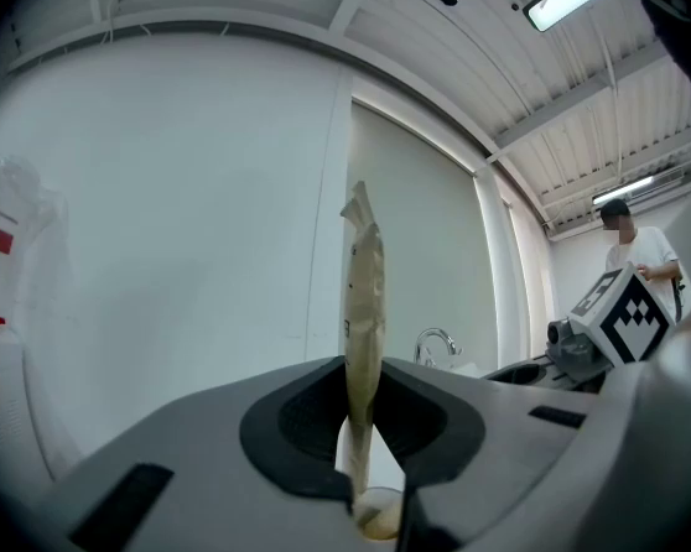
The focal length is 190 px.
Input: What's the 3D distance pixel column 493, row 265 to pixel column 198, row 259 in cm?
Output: about 200.7 cm
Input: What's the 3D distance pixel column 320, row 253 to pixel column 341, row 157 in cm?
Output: about 43.1 cm
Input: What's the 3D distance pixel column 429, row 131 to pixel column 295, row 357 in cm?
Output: about 184.3 cm
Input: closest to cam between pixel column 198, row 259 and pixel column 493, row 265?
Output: pixel column 198, row 259
